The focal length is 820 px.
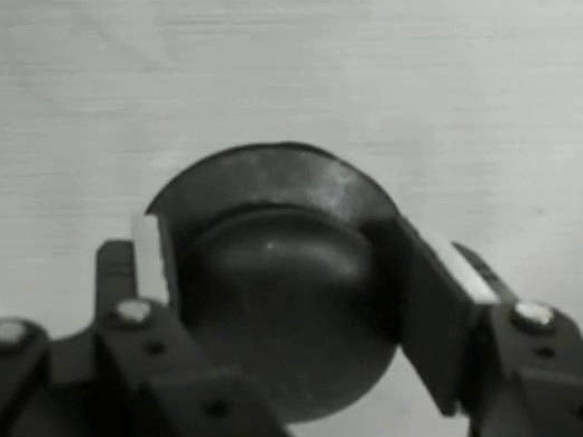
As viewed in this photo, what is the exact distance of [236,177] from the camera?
169mm

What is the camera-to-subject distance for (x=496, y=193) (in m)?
0.473

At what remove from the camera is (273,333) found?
159 millimetres

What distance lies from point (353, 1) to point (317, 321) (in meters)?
0.277

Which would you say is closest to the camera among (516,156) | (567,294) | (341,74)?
(341,74)

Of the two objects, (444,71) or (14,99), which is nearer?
(14,99)

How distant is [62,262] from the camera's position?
427mm

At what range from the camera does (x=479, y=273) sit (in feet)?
0.504

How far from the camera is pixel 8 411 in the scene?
0.099 m

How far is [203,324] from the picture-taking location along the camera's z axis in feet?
0.517

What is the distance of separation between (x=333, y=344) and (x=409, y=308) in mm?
17

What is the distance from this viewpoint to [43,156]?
399 millimetres

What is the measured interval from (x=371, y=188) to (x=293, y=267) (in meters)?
0.025

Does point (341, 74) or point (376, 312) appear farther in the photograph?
point (341, 74)

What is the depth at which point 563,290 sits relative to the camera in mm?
513

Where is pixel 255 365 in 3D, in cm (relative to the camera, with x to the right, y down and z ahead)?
(-0.7, 2.8, 15.9)

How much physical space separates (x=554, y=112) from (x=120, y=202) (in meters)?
0.230

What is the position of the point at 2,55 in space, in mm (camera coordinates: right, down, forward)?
(-137, -78, 373)

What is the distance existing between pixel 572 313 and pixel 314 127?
20.1cm

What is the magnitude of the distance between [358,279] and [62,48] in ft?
0.878

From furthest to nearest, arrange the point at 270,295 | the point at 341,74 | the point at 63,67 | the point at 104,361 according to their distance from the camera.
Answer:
the point at 341,74
the point at 63,67
the point at 270,295
the point at 104,361

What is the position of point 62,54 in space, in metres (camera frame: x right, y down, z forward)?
(-0.109, -0.079, 0.380)

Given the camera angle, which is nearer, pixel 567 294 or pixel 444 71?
pixel 444 71
